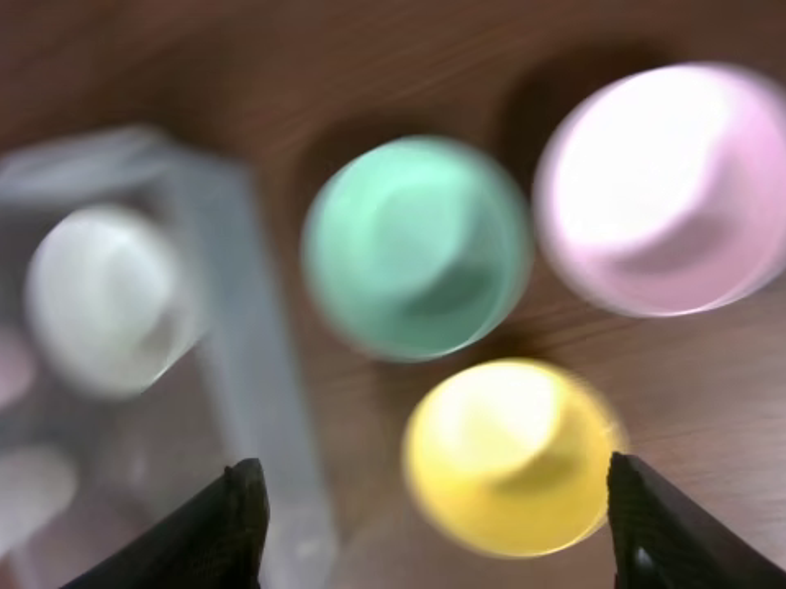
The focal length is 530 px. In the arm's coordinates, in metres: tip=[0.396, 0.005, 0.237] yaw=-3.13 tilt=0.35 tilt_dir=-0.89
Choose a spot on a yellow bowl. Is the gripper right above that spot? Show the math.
Yellow bowl: pixel (514, 436)
Spot straight below the gripper: (514, 290)
Offset right in the image ≈ 0.003 m
Offset up in the image ≈ -0.097 m
Image right, in the arm's axes = (cos(yaw), sin(yaw)) = (cos(-3.13), sin(-3.13)) = (-1.000, -0.012)
Image up, in the arm's axes = (-sin(yaw), cos(yaw)) = (0.012, -1.000)
Move = offset right × image right + offset up × image up = 0.003 × (-1.000, -0.012) + (-0.097) × (0.012, -1.000) = (-0.004, 0.097) m
Target = tip + move = (0.396, 0.005) + (-0.004, 0.097) = (0.392, 0.102) m
Distance to move = √((-0.004)² + 0.097²) = 0.097 m
Lined up (within 0.02 m)? 0.097 ≥ 0.02, so no
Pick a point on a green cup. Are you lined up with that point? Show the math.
Green cup: pixel (416, 239)
Spot straight below the gripper: (514, 290)
Offset right in the image ≈ -0.062 m
Offset up in the image ≈ 0.030 m
Image right, in the arm's axes = (cos(yaw), sin(yaw)) = (cos(-3.13), sin(-3.13)) = (-1.000, -0.012)
Image up, in the arm's axes = (-sin(yaw), cos(yaw)) = (0.012, -1.000)
Move = offset right × image right + offset up × image up = -0.062 × (-1.000, -0.012) + 0.030 × (0.012, -1.000) = (0.062, -0.029) m
Target = tip + move = (0.396, 0.005) + (0.062, -0.029) = (0.458, -0.024) m
Distance to move = √(0.062² + (-0.029)²) = 0.068 m
Lined up (within 0.02 m)? 0.068 ≥ 0.02, so no
